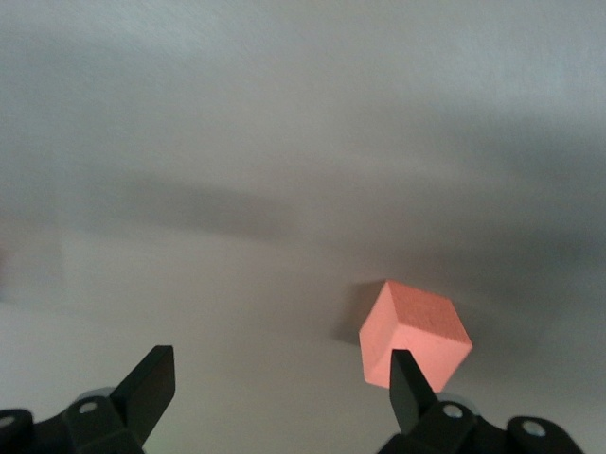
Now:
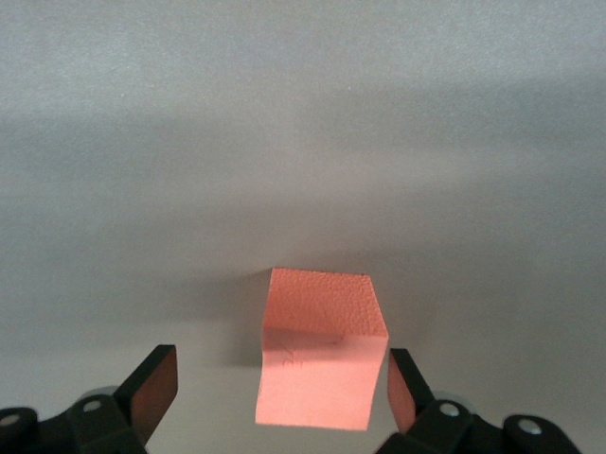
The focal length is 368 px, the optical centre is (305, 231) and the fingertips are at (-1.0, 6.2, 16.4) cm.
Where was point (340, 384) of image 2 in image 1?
[433, 369]
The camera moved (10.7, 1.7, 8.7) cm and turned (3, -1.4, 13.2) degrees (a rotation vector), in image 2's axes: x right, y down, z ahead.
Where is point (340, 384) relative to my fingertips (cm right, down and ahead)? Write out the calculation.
Same point in image 1: (433, 369)
Lens distortion: small
With the camera's turn undone = (433, 369) rotated by (-3, 1.4, -13.2) degrees = (477, 358)
Disparity in x = 477 - 340 = 137 px
Pixels from centre = 477 - 305 = 172 px
Depth = (focal length * move right - pixels from centre * move ahead) / disparity = (368 * 10.7 - 172 * 8.7) / 137 = (3937.6 - 1496.4) / 137 = 2441.2 / 137 = 17.8 cm
Right of the camera = (x - centre x) * depth / focal length = (340 - 305) * 17.8 / 368 = 1.7 cm
Down from the camera = (y - centre y) * depth / focal length = (384 - 231) * 17.8 / 368 = 7.4 cm
Offset = (right, down, depth) - fingertips = (1.7, 7.4, 17.8) - (-1.0, 6.2, 16.4) = (2.7, 1.2, 1.4) cm
Would closing now pinch that exact spot? maybe
